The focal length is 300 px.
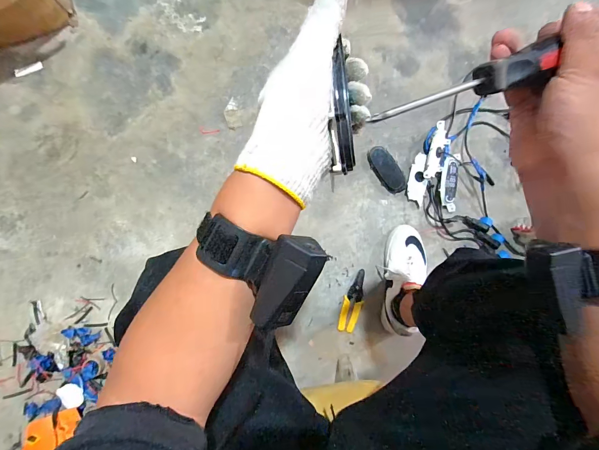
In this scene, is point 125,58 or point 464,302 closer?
point 464,302

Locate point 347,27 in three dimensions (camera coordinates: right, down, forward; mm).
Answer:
(146, -596, 906)

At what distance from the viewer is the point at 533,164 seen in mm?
248

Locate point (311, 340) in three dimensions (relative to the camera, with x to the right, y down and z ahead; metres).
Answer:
(0.030, 0.295, 0.769)

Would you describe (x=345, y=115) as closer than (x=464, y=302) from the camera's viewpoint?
Yes

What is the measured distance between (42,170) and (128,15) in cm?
47.8

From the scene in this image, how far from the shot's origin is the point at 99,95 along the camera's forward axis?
0.809 metres

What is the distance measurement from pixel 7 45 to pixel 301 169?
3.568ft

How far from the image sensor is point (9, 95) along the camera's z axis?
800mm

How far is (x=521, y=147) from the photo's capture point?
0.255 m

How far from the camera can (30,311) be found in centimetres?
73.5

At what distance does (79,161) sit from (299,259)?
0.850 metres

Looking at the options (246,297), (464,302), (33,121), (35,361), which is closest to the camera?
(246,297)

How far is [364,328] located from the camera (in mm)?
787

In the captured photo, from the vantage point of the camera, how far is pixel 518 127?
25.6cm

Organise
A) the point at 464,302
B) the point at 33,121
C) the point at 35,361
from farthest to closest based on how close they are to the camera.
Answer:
the point at 33,121 → the point at 35,361 → the point at 464,302

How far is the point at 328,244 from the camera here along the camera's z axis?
81.5cm

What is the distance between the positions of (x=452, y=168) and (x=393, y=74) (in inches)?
12.78

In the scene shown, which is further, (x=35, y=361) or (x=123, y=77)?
(x=123, y=77)

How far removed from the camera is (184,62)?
2.721ft

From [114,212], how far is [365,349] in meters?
0.738

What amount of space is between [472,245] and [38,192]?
1168 millimetres

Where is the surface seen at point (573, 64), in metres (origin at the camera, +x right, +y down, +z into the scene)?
(0.197, -0.115, 0.215)
